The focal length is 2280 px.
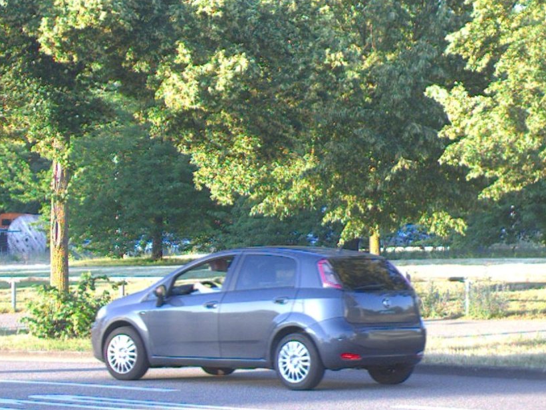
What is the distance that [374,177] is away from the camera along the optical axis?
1526 inches

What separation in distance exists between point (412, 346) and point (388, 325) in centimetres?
34

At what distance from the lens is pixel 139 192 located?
7786 centimetres

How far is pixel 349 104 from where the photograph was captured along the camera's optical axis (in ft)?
109

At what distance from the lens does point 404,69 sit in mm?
37343

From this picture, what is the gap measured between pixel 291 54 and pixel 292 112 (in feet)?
3.51

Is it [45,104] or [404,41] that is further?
[404,41]

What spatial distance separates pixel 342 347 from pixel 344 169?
15796 millimetres

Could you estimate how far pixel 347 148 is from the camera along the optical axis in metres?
41.5

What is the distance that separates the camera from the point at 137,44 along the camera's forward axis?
110 ft

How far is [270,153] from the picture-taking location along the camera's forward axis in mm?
33914

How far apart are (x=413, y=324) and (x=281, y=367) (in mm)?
1544

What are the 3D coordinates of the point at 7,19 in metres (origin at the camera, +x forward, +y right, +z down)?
(32.52, -3.79, -2.63)

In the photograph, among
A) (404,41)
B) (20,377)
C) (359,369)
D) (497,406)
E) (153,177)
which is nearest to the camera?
(497,406)

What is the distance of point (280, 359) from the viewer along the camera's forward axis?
934 inches

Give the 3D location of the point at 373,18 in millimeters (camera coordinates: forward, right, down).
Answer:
(38982, 1708, -3148)

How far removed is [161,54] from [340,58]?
8.49ft

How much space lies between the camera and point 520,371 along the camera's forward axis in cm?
2585

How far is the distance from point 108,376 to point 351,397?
3801 mm

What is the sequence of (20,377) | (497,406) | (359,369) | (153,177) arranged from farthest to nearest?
1. (153,177)
2. (20,377)
3. (359,369)
4. (497,406)

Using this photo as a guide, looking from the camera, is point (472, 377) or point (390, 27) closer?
point (472, 377)

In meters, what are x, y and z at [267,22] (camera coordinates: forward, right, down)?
(32.43, -0.08, -2.58)

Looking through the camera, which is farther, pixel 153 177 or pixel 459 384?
pixel 153 177
